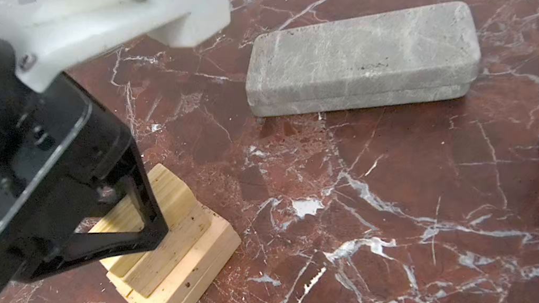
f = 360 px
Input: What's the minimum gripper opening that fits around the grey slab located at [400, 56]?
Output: roughly 6.9 cm
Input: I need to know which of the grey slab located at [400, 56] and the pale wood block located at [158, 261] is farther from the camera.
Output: the grey slab
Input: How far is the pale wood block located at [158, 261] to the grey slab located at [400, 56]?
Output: roughly 21.1 cm
